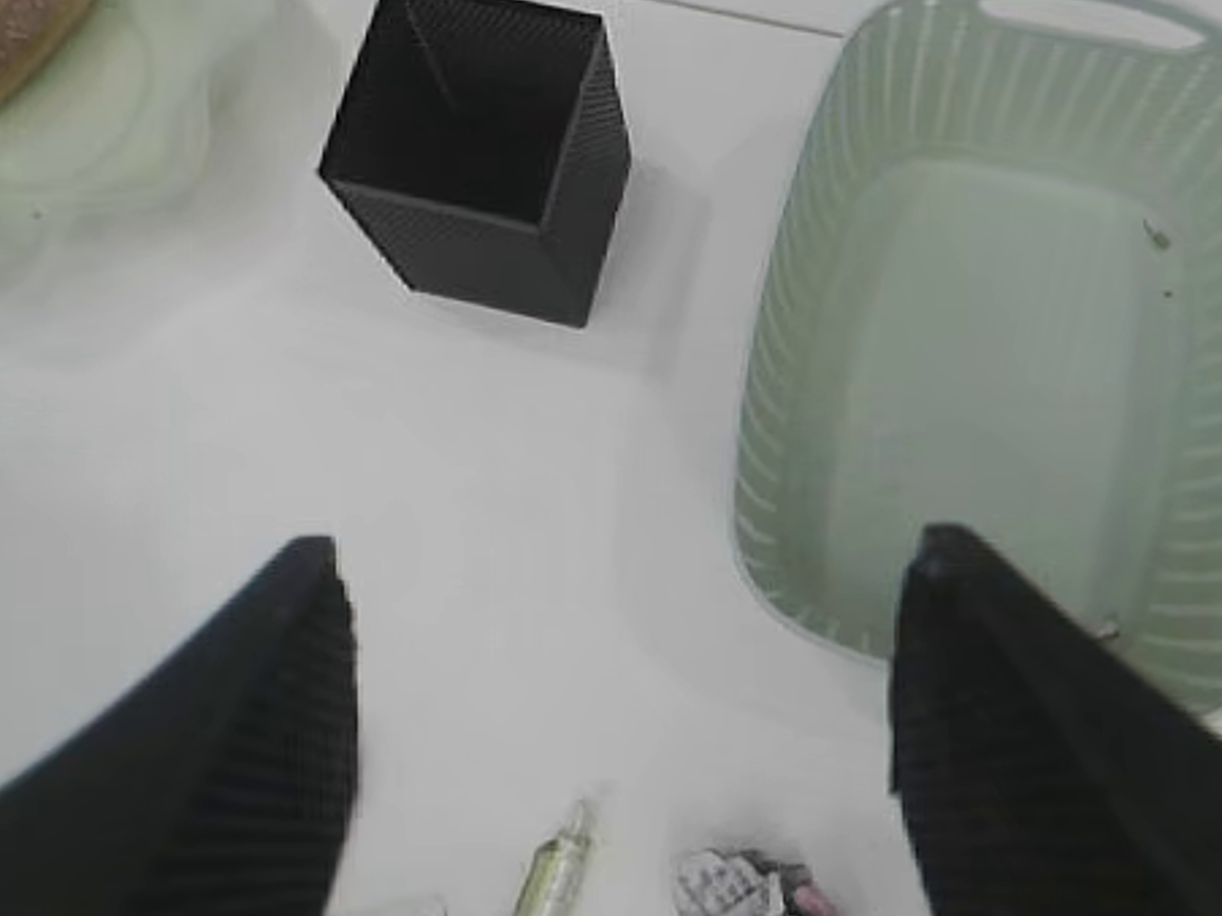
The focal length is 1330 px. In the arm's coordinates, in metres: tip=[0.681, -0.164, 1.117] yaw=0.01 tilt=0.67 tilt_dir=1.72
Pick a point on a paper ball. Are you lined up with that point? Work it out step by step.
Paper ball: pixel (765, 914)
Where the gripper would land if lowered vertically: (708, 594)
Error right in the picture ≈ 0.015 m
Error up in the picture ≈ -0.097 m
Picture right, in the arm's axes = (cos(yaw), sin(yaw)) = (cos(0.01), sin(0.01)) = (1.000, 0.010)
Picture up, in the arm's axes = (-sin(yaw), cos(yaw)) = (-0.010, 1.000)
Move = error right · picture right + error up · picture up = 0.015 · (1.000, 0.010) + (-0.097) · (-0.010, 1.000) = (0.016, -0.097) m
Target = tip + move = (0.681, -0.164) + (0.016, -0.097) = (0.697, -0.261) m
Length of the move = √(0.016² + (-0.097)²) = 0.098 m
Lined up (within 0.02 m)? 0.098 ≥ 0.02, so no
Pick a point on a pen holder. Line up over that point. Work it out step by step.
Pen holder: pixel (483, 139)
Where the gripper would land if lowered vertically: (708, 594)
Error right in the picture ≈ -0.082 m
Error up in the picture ≈ 0.173 m
Picture right, in the arm's axes = (cos(yaw), sin(yaw)) = (cos(0.01), sin(0.01)) = (1.000, 0.010)
Picture up, in the arm's axes = (-sin(yaw), cos(yaw)) = (-0.010, 1.000)
Move = error right · picture right + error up · picture up = -0.082 · (1.000, 0.010) + 0.173 · (-0.010, 1.000) = (-0.084, 0.172) m
Target = tip + move = (0.681, -0.164) + (-0.084, 0.172) = (0.597, 0.008) m
Length of the move = √((-0.084)² + 0.172²) = 0.191 m
Lined up before moving (within 0.02 m)? 0.191 ≥ 0.02, so no
